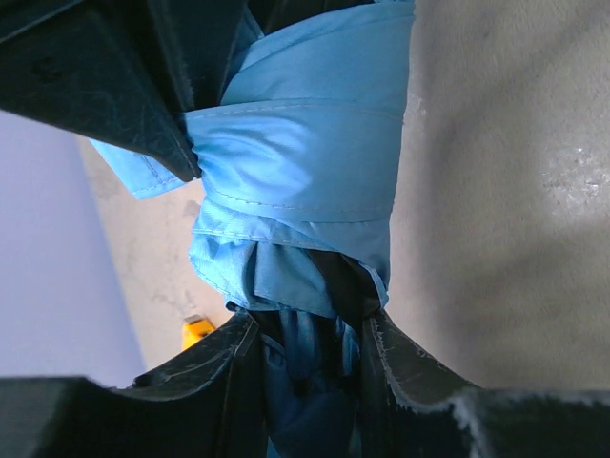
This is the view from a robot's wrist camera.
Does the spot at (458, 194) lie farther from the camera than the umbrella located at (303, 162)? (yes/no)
Yes.
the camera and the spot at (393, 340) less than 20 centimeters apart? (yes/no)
Yes.
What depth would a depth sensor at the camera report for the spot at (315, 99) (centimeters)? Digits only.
10.7
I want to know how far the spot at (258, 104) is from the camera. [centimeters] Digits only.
10.7
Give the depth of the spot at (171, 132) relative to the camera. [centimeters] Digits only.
10.9
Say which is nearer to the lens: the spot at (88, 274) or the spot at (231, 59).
spot at (231, 59)
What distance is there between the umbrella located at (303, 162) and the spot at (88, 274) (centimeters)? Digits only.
55.8
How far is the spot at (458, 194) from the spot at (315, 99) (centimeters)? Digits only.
7.6
